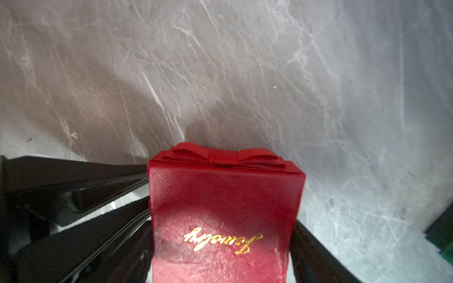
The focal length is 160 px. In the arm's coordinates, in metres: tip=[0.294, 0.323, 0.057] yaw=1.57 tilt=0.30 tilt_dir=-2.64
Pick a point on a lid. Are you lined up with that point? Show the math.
Lid: pixel (226, 208)
Where the gripper would land: (222, 228)
Gap right in the picture ≈ 0.003 m
Gap up in the picture ≈ 0.016 m
Picture right, in the arm's axes = (cos(yaw), sin(yaw)) = (cos(1.57), sin(1.57)) = (0.001, 1.000)
Picture up, in the arm's axes = (-sin(yaw), cos(yaw)) = (-1.000, 0.001)
Move = gap right * picture right + gap up * picture up = 0.003 * (0.001, 1.000) + 0.016 * (-1.000, 0.001) = (-0.016, 0.003) m
Goal = tip + move = (0.294, 0.323) + (-0.016, 0.003) = (0.278, 0.326) m
Distance to move = sqrt((-0.016)^2 + 0.003^2) = 0.016 m
Lined up (within 0.02 m)? 0.016 < 0.02, so yes
